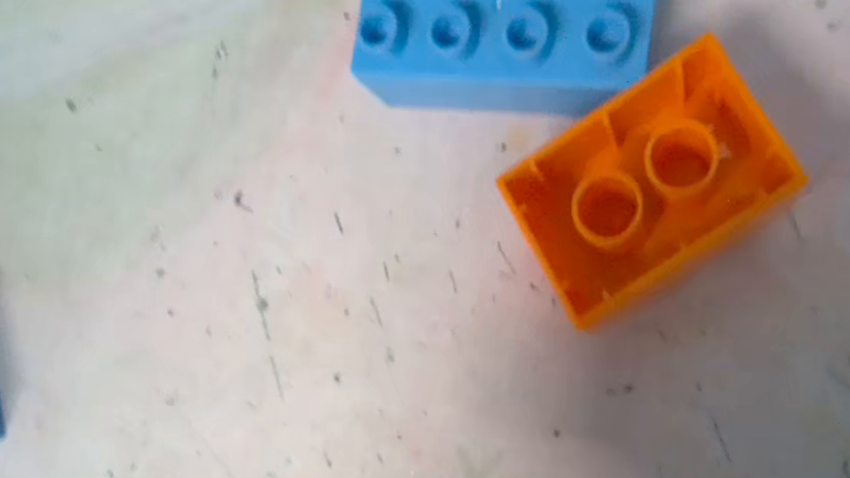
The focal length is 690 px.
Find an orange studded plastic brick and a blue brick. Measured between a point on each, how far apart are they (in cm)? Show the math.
Orange studded plastic brick: pixel (675, 166), depth ~ 13.6 cm
Blue brick: pixel (497, 16), depth ~ 14.6 cm
Difference in the image plane ~ 4.7 cm
Depth difference = 14.6 - 13.6 = 1.0 cm
Distance = sqrt(difference in the image plane**2 + depth difference**2) = sqrt(4.7**2 + 1.0**2) = 4.8 cm
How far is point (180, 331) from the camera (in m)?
0.18
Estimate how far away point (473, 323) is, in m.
0.16
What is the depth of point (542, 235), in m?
0.13
